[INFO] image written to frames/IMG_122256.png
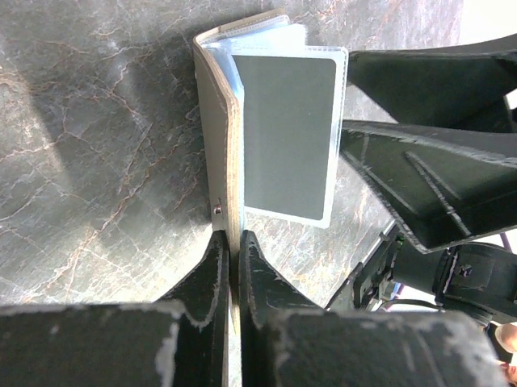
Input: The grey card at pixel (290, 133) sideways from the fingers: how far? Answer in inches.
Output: right: 1.0
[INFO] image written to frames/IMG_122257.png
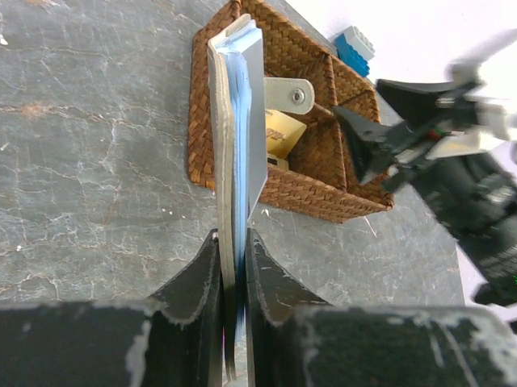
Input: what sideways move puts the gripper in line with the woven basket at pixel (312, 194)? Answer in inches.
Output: right: 3.1
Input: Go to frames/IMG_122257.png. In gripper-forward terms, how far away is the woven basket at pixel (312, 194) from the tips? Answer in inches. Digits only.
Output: 6.0
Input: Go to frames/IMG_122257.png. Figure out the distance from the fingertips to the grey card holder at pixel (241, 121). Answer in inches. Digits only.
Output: 2.5
